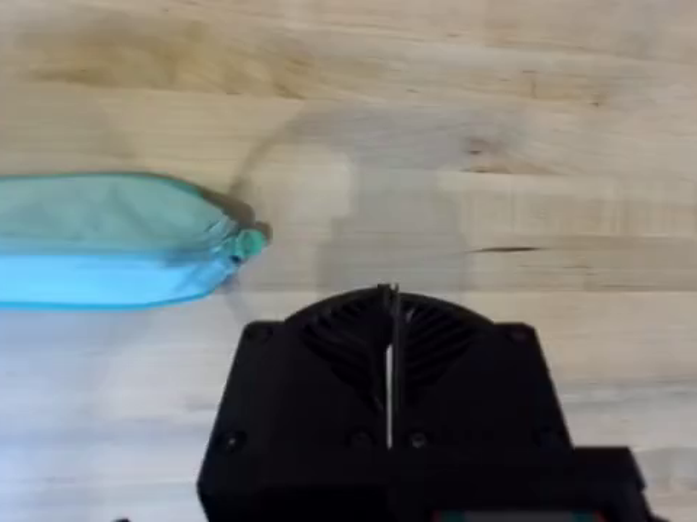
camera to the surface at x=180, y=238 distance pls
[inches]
approx. 11.9 in
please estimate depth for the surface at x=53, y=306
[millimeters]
approx. 348 mm
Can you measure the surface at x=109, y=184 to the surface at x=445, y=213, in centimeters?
approx. 22.6 cm
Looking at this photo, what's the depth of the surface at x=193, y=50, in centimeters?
approx. 35.6 cm
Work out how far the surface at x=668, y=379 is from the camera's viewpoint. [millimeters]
approx. 445 mm
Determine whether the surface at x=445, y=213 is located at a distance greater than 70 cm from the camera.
no
